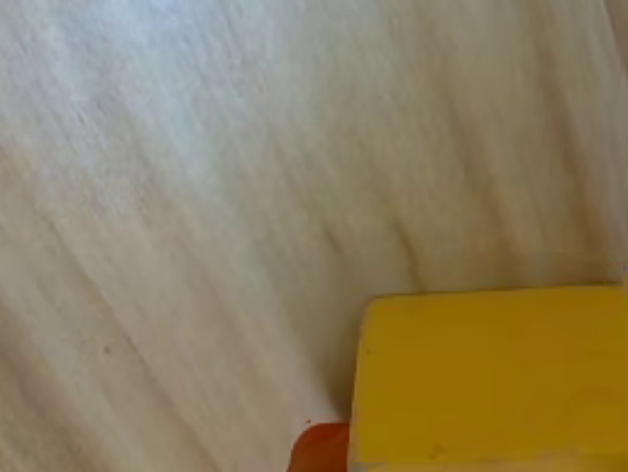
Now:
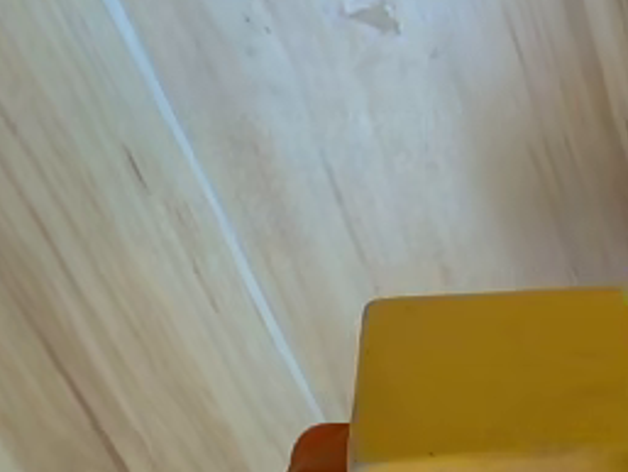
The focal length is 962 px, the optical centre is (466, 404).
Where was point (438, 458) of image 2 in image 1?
moved
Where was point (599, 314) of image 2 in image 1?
moved
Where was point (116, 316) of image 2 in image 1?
out of view
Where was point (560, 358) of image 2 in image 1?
moved
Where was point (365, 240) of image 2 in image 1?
out of view
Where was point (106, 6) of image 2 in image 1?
out of view
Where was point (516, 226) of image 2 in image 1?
out of view
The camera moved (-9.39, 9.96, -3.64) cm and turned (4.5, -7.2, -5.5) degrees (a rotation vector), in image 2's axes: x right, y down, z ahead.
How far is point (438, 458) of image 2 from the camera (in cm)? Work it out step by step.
In image 1: it moved, so can't triangulate
Depth by eye ≈ 11.4 cm
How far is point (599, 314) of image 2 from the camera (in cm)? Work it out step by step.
In image 1: it moved, so can't triangulate
Depth by eye ≈ 13.6 cm
